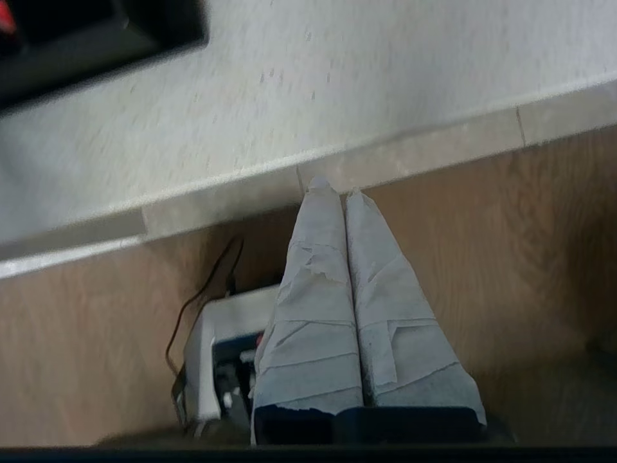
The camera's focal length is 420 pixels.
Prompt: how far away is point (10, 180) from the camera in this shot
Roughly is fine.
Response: approximately 35 centimeters

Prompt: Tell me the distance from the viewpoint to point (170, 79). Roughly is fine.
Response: approximately 32 centimeters

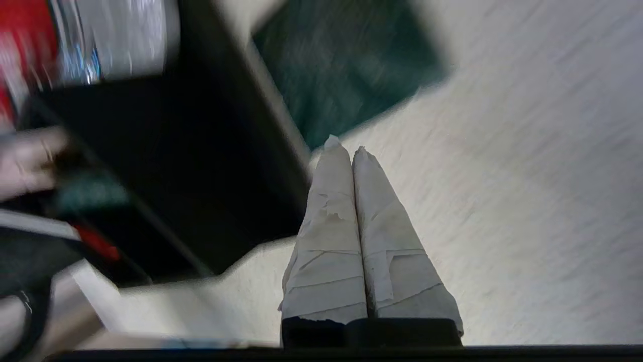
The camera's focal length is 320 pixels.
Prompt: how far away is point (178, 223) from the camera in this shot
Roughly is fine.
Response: approximately 17 centimeters

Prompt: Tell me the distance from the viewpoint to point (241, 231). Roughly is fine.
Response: approximately 19 centimeters

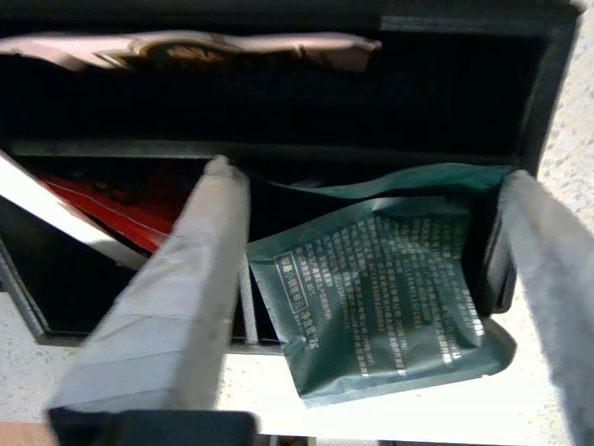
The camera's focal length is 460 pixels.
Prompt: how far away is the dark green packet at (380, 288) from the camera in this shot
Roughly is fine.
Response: approximately 14 centimeters

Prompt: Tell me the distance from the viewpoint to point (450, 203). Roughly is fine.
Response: approximately 13 centimeters

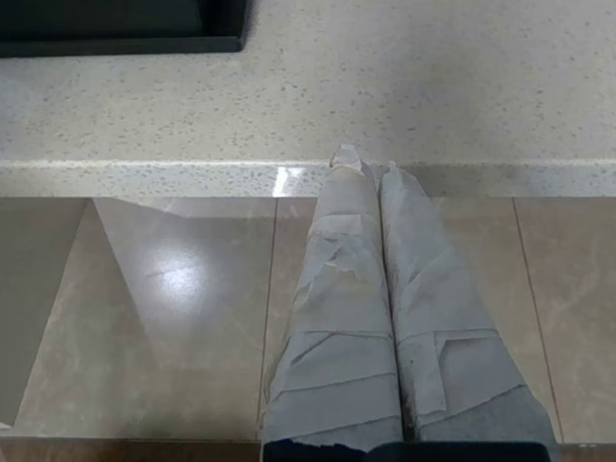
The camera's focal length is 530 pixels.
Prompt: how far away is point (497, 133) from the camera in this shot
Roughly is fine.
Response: approximately 34 centimeters

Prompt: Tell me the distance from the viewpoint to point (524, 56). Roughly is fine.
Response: approximately 37 centimeters

